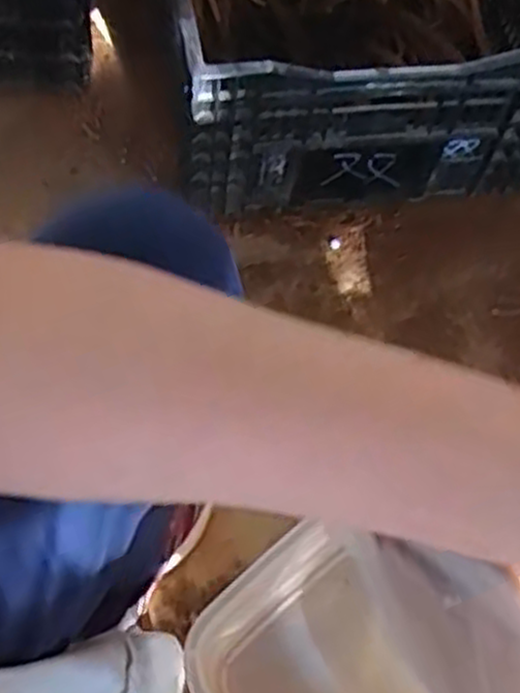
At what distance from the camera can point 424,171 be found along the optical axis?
0.885 meters

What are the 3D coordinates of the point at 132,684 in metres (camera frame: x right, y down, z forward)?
(-0.070, 0.180, 0.465)

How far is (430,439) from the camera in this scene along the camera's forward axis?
201mm

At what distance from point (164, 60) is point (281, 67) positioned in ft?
0.918

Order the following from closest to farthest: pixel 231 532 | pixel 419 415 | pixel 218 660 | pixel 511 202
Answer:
pixel 419 415 < pixel 218 660 < pixel 231 532 < pixel 511 202

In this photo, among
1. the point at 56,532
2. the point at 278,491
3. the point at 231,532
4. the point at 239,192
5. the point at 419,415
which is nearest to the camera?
the point at 419,415

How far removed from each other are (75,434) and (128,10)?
0.913 m

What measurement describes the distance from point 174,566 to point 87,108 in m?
0.553

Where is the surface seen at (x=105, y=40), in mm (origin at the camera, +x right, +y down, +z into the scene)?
(-207, -412, 1028)

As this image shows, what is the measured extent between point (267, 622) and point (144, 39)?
67.4 centimetres

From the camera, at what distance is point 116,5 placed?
1.018m

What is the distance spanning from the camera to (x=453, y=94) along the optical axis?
0.770 meters

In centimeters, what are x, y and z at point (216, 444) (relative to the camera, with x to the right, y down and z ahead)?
(-1.2, 2.5, 22.1)

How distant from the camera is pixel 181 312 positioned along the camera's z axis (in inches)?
9.29

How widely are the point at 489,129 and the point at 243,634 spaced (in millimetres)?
541

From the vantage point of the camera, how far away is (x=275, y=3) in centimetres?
95.8

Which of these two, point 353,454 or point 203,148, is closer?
point 353,454

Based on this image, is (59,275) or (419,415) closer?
(419,415)

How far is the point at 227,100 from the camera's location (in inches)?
28.42

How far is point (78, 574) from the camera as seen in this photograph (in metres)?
0.390

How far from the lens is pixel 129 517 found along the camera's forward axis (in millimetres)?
400

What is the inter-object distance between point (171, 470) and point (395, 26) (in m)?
0.863

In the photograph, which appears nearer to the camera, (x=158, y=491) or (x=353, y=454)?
(x=353, y=454)
